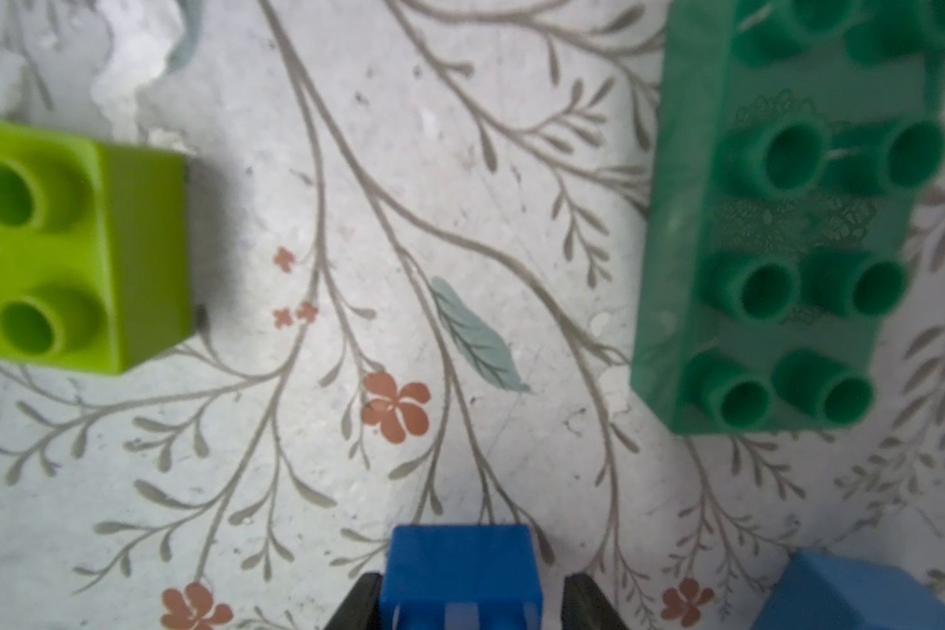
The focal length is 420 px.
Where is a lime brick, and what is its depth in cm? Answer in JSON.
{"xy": [30, 244], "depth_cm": 5.8}
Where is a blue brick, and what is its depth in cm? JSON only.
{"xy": [459, 586], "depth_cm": 8.3}
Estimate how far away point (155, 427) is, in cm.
8.9
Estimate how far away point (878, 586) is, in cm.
9.9
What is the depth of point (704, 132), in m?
0.06
